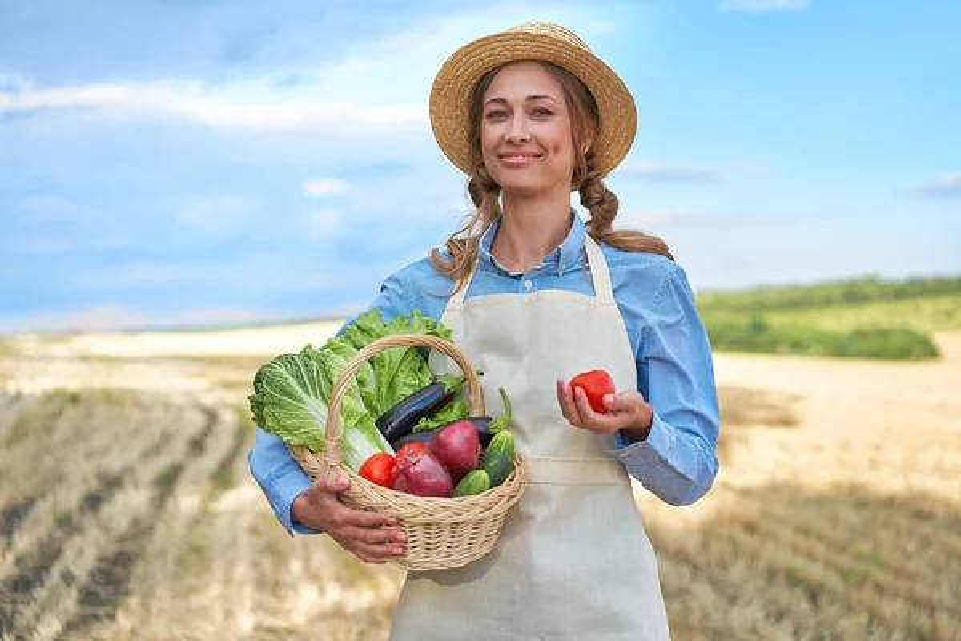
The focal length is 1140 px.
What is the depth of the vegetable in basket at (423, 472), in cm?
260.0
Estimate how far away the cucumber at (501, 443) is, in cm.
273.8
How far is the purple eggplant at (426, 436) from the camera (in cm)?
286.9
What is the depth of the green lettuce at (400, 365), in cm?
306.4
